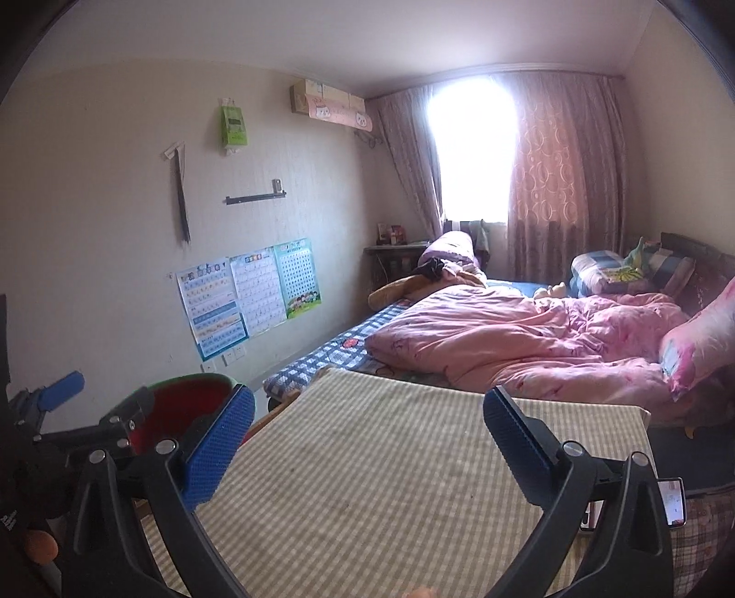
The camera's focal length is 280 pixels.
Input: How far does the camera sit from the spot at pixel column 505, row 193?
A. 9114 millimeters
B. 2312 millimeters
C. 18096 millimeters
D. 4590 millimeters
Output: B. 2312 millimeters
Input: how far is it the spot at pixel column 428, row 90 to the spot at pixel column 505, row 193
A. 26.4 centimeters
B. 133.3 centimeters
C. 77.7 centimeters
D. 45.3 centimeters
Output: B. 133.3 centimeters
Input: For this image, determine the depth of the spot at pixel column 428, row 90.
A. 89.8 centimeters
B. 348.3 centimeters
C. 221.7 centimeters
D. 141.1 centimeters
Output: C. 221.7 centimeters
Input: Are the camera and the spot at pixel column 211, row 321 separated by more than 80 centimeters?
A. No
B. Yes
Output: B. Yes
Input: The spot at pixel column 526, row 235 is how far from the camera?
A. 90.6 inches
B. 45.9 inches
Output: A. 90.6 inches
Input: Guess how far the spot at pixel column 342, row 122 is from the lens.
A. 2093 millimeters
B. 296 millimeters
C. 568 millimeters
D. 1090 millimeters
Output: A. 2093 millimeters
